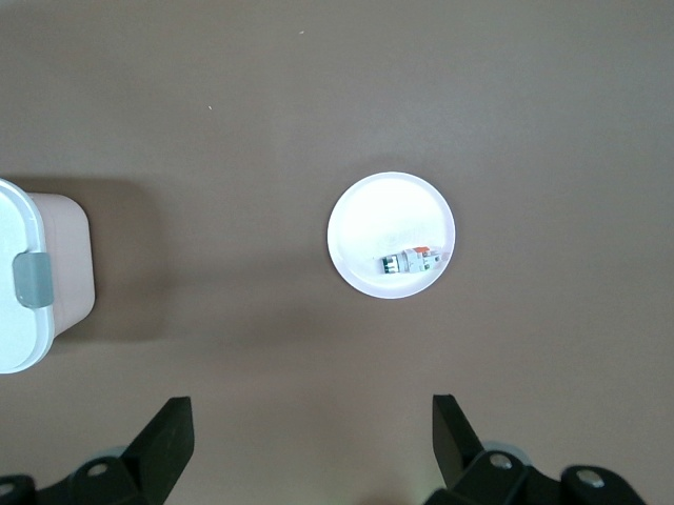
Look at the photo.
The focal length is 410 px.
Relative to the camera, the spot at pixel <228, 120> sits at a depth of 0.588 m.
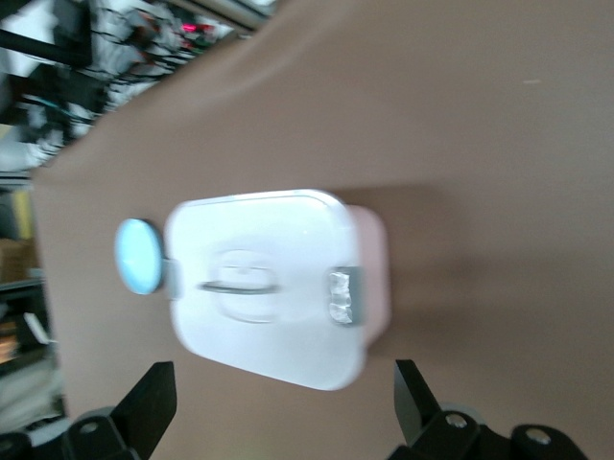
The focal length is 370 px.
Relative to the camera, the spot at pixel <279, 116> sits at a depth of 0.622 m.
